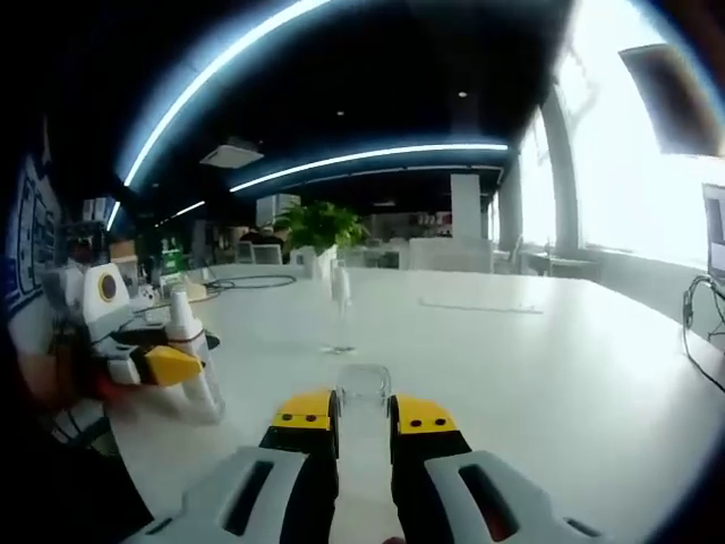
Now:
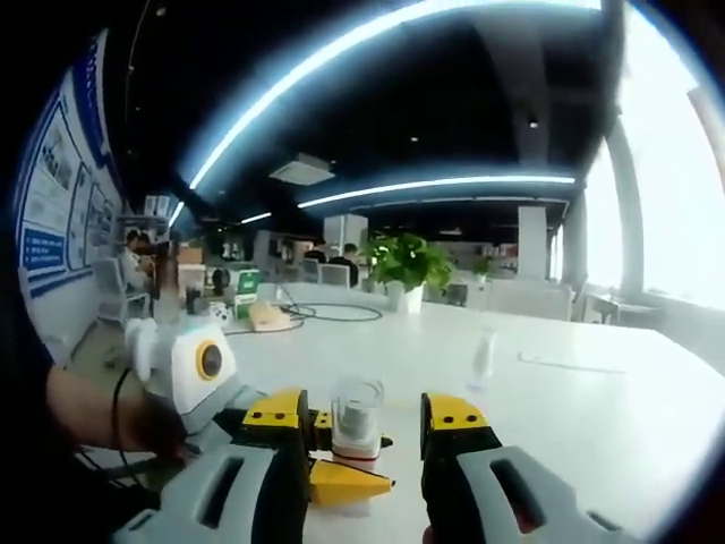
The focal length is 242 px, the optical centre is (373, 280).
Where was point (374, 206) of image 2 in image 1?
[305, 184]
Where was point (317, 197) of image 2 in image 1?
[248, 180]
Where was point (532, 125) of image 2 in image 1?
[462, 94]
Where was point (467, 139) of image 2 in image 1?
[394, 111]
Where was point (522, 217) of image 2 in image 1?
[455, 184]
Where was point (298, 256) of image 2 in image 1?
[234, 242]
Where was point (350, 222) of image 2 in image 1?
[282, 201]
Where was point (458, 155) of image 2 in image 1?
[386, 127]
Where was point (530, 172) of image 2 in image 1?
[462, 141]
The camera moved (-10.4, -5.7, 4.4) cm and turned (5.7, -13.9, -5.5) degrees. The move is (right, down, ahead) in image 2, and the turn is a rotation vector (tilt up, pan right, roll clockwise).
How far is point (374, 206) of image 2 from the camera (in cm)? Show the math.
In image 1: (305, 184)
Lens distortion: too large to triangulate
Depth by eye ≈ 529.1 cm
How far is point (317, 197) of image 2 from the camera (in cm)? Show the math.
In image 1: (248, 180)
Lens distortion: too large to triangulate
Depth by eye ≈ 480.2 cm
